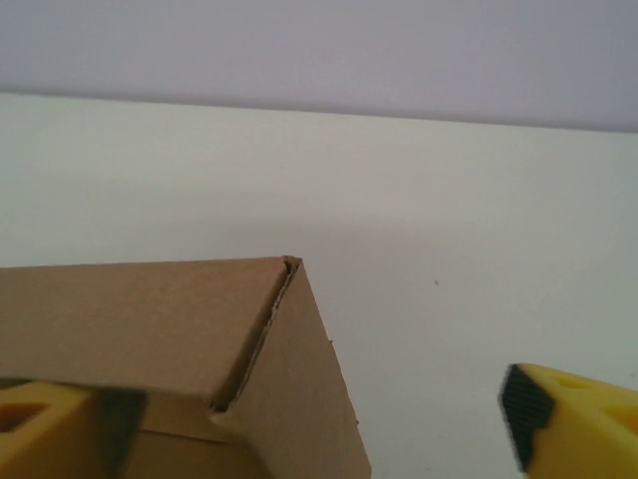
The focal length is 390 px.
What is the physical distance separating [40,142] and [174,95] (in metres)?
0.174

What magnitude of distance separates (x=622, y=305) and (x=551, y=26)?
28.4cm

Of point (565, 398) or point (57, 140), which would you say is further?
point (57, 140)

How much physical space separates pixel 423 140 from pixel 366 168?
87mm

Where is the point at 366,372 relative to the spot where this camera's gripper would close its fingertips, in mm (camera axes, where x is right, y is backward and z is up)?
(34, -208, -68)

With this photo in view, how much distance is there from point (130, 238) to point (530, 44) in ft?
1.521

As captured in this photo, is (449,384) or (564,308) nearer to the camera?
(449,384)

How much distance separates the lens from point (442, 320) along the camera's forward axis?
0.327m

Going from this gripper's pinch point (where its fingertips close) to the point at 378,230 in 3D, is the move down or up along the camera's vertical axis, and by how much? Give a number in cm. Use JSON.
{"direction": "up", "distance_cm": 4.4}

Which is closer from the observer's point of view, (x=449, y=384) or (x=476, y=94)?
(x=449, y=384)

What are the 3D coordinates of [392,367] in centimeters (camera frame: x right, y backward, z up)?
(5.5, -30.3, -10.0)

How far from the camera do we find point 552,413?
76mm

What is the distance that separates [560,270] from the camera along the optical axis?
35.5 centimetres

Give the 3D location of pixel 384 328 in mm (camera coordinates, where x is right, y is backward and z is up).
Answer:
(52, -323, -75)

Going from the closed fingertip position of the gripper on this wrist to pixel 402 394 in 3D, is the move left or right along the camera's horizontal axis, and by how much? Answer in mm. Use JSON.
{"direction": "right", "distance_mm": 60}

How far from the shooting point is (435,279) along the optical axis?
1.151ft

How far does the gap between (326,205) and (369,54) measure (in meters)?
0.183

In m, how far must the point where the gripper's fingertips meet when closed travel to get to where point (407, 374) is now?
0.227

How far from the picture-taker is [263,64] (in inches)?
18.38

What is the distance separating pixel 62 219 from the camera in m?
0.401

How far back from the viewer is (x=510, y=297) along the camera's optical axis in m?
0.339

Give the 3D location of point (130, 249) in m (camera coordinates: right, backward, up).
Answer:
(-0.185, -0.376, -0.011)

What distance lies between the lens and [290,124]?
0.490 metres

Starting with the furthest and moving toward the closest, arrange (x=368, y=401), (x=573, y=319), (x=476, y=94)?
(x=476, y=94) → (x=573, y=319) → (x=368, y=401)

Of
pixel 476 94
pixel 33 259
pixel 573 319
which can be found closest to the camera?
pixel 573 319

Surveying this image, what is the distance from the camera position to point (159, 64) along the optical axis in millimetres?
485

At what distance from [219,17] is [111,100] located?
212 millimetres
